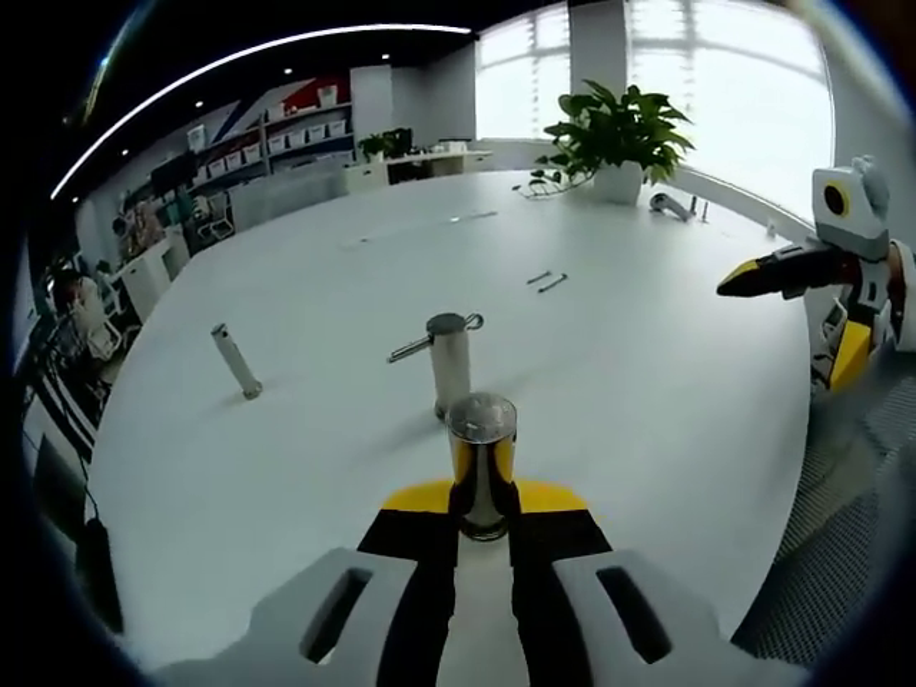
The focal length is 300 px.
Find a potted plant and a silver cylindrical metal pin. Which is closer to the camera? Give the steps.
Potted plant: pixel (621, 142), depth ≈ 53.5 cm
Silver cylindrical metal pin: pixel (481, 421), depth ≈ 8.3 cm
Depths: 8.3 < 53.5
Answer: silver cylindrical metal pin
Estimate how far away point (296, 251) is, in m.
0.44
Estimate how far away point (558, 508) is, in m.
0.08
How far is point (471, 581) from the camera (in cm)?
10.5
